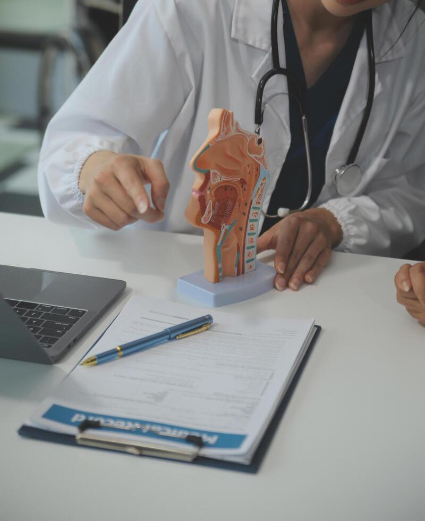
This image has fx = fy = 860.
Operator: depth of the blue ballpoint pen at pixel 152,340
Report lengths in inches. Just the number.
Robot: 35.4
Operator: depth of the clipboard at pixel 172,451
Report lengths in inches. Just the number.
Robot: 29.4
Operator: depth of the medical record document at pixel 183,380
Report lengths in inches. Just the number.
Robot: 33.2
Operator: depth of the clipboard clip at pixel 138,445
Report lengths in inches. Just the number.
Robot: 29.6
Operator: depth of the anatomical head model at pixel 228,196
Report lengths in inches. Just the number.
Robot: 39.8
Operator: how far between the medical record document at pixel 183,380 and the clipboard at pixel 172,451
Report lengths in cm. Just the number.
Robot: 10.9
